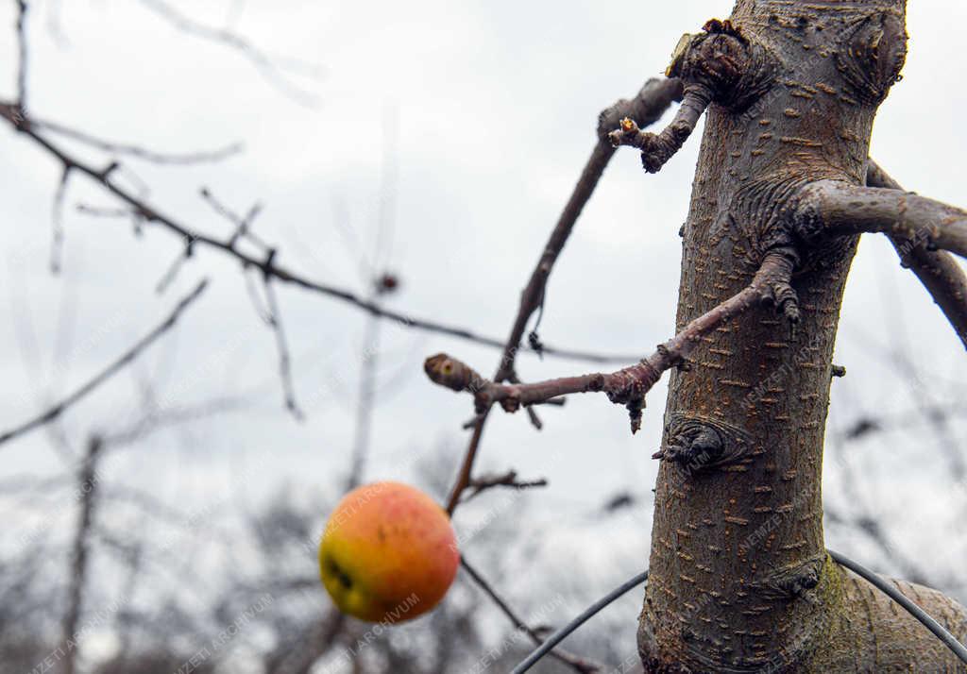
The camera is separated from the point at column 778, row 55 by 44.9cm.
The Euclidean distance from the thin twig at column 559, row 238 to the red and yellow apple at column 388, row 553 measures 18.3cm.
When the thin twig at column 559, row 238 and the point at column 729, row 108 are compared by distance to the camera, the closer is the point at column 729, row 108.
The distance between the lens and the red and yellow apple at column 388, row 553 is 65.4cm.
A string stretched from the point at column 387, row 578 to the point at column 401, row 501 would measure 4.0cm.
